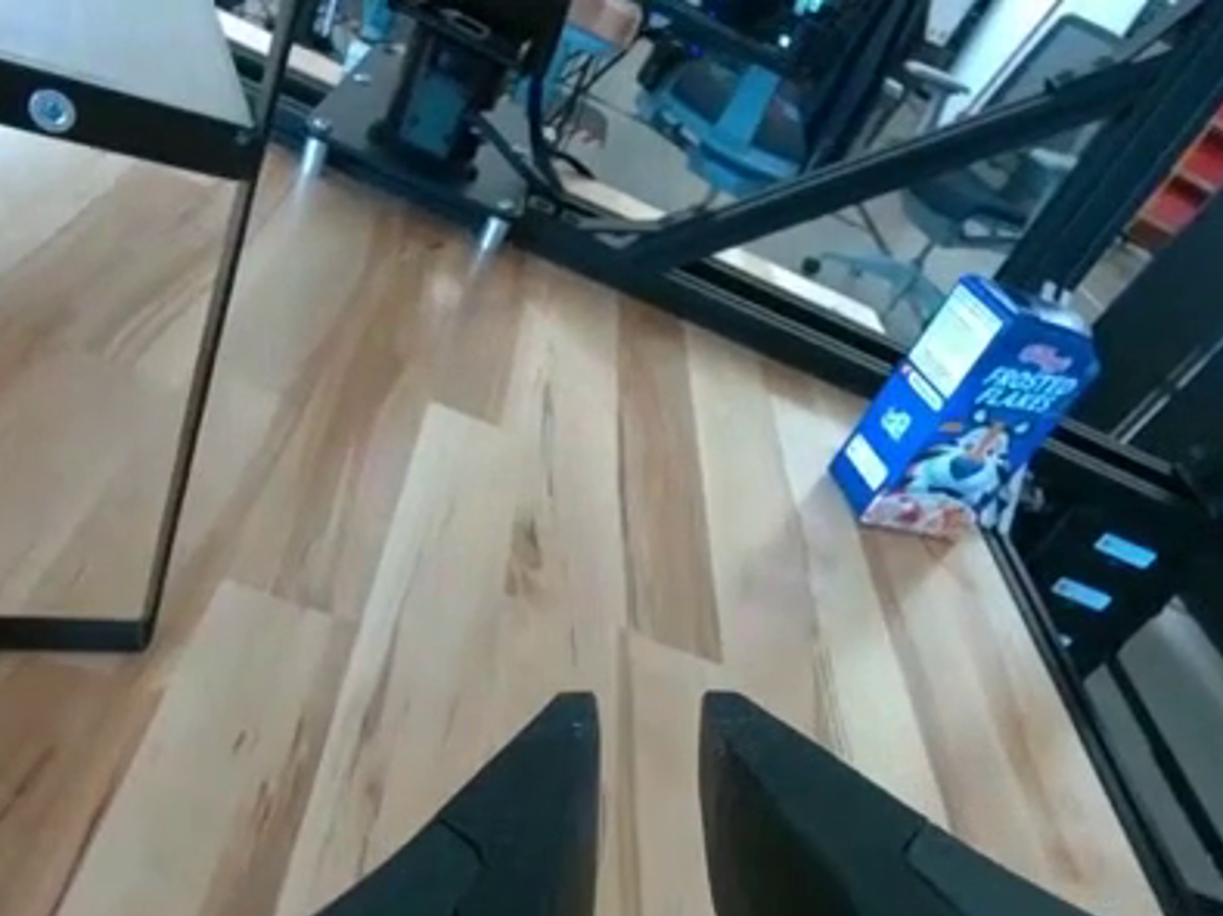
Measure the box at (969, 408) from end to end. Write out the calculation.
True span ≈ 12.7 cm
Endpoints: (888, 526), (1044, 302)
Apparent span = √((1044 - 888)² + (526 - 302)²) = 273 px
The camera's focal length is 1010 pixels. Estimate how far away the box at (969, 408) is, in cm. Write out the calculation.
Distance from the camera = focal length × true span / apparent span = 1010 × 12.7 / 273 = 47.0 cm
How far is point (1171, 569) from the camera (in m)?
0.71
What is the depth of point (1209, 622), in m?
2.75
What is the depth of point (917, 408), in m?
0.48
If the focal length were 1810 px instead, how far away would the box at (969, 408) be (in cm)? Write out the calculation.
Distance from the camera = focal length × true span / apparent span = 1810 × 12.7 / 273 = 84.2 cm
